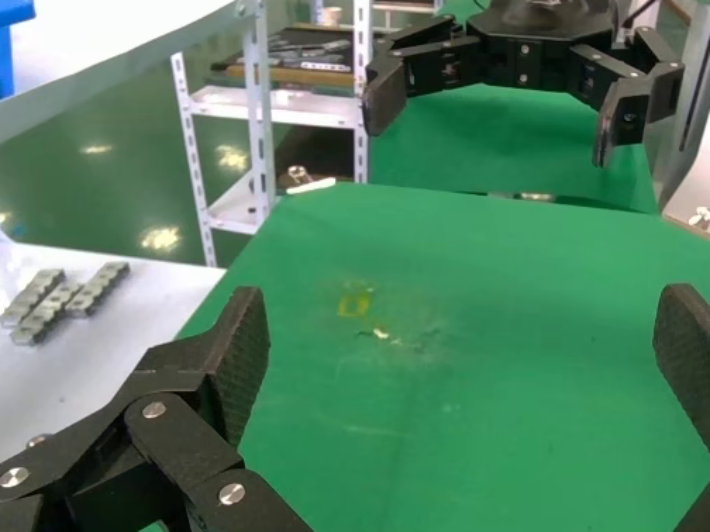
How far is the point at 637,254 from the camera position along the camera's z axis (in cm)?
71.0

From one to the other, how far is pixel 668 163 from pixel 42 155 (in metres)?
2.359

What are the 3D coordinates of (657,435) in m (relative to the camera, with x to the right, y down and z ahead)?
(0.252, 0.142, 0.487)

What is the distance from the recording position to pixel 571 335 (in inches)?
23.32

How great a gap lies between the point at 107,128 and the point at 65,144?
21.6 centimetres

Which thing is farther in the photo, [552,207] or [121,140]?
[121,140]

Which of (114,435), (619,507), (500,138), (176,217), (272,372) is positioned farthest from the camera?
(176,217)

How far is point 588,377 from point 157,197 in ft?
6.694

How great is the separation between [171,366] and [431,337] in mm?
484

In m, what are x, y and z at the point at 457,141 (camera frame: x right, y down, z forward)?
(0.211, -0.256, 1.242)

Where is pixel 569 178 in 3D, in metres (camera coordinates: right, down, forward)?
(0.447, -0.183, 1.234)

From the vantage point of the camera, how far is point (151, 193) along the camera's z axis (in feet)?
7.716

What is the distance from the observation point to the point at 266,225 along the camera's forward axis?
0.756 metres

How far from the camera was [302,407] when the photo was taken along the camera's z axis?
52.4 centimetres

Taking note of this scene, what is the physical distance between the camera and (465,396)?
531 millimetres

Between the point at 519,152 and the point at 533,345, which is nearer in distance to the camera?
the point at 533,345

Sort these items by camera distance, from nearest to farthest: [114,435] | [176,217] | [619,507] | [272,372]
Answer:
[114,435], [619,507], [272,372], [176,217]

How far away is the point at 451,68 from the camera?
321 mm

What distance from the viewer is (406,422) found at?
0.507 m

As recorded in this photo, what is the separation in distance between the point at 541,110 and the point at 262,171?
0.656 metres

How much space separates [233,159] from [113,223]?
22.14 inches

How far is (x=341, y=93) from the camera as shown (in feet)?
4.823
